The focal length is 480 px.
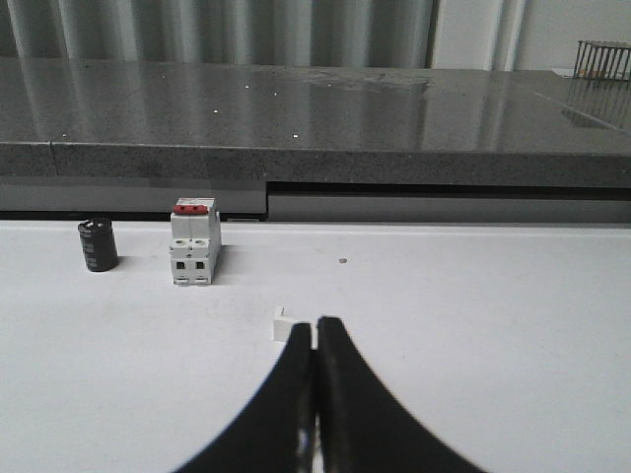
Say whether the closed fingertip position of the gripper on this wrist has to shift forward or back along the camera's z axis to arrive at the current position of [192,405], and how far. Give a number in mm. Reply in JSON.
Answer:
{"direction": "forward", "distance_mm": 218}

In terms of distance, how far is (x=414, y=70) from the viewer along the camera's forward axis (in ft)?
3.435

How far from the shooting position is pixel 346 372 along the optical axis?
0.284 feet

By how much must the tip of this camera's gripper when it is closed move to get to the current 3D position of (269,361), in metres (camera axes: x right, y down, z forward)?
(-0.036, 0.073, 0.259)

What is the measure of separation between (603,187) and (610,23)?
28.17 inches

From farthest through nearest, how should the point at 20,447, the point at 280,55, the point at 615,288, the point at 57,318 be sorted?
the point at 280,55 → the point at 615,288 → the point at 57,318 → the point at 20,447

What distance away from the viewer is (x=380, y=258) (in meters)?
0.522

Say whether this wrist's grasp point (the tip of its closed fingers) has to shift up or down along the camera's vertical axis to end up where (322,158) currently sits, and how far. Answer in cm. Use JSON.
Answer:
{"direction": "up", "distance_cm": 10.7}

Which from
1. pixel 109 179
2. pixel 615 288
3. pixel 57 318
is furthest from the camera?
pixel 109 179

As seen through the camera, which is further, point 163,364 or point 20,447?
point 163,364

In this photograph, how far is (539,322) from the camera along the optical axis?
1.407ft

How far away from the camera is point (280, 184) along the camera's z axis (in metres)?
0.592

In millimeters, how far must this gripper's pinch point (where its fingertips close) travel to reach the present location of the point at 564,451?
273

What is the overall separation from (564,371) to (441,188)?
0.274 metres

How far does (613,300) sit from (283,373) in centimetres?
48.0

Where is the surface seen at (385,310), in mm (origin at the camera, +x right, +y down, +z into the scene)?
(66, 77, 438)

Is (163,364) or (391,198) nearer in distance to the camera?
(163,364)

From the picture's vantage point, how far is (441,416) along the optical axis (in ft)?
1.090

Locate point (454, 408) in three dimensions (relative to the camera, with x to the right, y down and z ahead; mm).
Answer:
(98, 127, 339)

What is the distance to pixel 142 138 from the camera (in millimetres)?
551

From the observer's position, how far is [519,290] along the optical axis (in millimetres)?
475

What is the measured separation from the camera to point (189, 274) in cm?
45.9

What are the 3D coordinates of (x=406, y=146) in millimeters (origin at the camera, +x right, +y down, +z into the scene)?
(108, -90, 555)

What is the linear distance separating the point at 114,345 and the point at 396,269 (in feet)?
0.900

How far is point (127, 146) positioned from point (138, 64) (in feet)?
1.786

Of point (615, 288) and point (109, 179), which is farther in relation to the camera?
point (109, 179)

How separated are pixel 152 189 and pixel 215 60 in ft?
1.900
